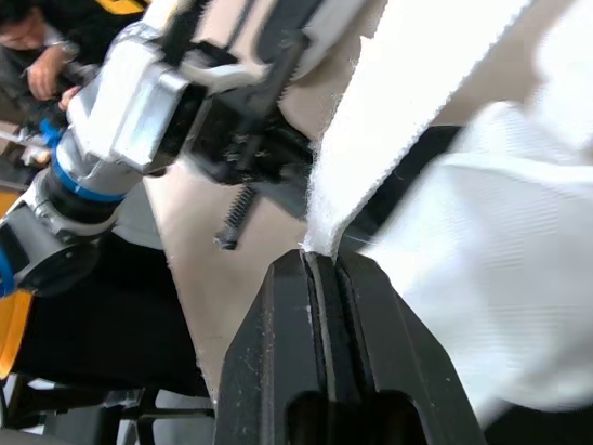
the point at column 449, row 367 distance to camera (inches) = 2.5
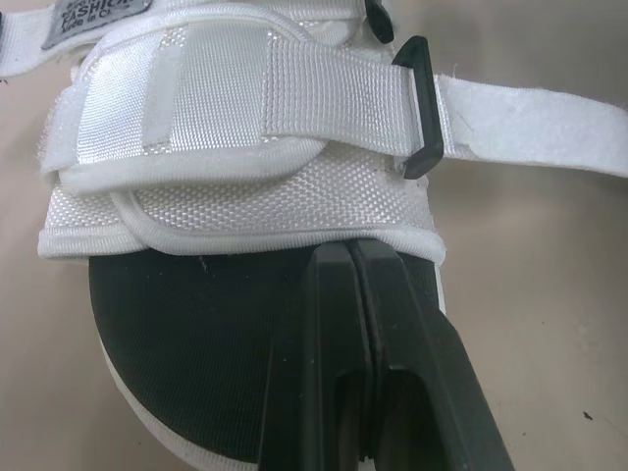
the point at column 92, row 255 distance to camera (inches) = 4.1
